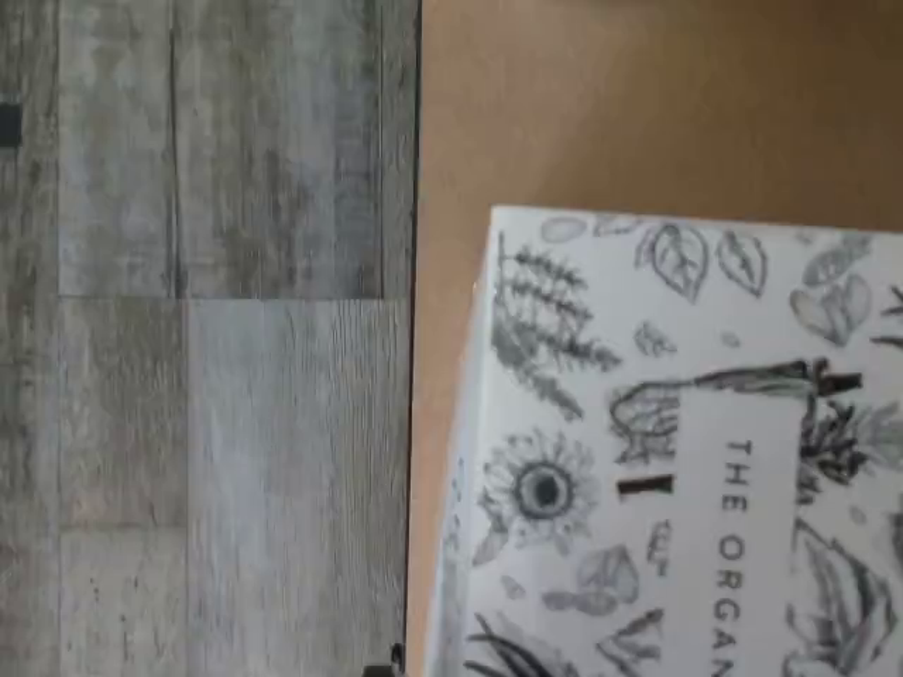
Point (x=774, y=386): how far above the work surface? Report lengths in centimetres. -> It's 18.5 cm up.
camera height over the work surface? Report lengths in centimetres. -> The camera is at 28.7 cm.
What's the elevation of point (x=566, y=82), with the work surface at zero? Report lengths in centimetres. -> Its height is 0.0 cm.
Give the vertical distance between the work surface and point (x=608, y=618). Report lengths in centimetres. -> Its height is 18.5 cm.
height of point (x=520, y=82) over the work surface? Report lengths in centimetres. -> It's 0.0 cm up.
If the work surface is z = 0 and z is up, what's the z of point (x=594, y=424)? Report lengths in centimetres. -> Its height is 18.4 cm.
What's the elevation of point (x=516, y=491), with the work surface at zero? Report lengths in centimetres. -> Its height is 18.2 cm.
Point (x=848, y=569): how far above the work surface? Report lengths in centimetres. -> Its height is 18.7 cm.
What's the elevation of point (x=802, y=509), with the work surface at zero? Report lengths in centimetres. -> Its height is 18.6 cm.
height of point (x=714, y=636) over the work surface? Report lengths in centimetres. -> It's 18.7 cm up.
